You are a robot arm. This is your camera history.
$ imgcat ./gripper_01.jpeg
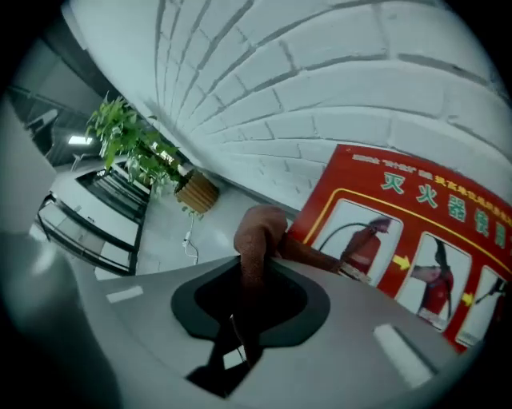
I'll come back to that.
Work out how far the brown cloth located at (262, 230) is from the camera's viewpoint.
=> I'd say 10.5 cm.
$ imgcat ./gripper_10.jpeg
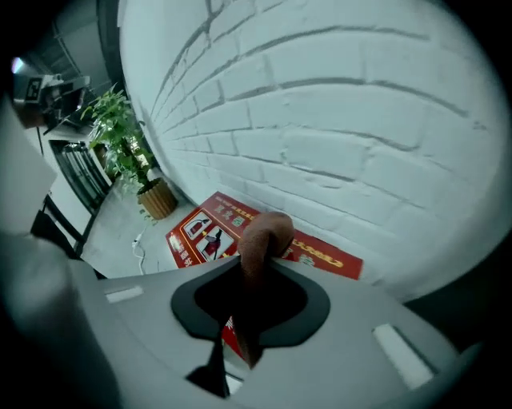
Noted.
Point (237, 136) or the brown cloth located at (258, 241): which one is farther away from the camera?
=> point (237, 136)
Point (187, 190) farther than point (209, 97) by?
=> It's 82.8 cm deeper.
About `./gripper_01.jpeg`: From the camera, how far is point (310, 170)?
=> 28.7 cm from the camera.
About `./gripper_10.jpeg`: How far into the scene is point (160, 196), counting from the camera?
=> Its depth is about 110.4 cm.
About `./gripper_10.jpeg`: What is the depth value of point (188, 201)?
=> Around 132.0 cm.
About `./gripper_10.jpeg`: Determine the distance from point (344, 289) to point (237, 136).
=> Looks like 26.8 cm.
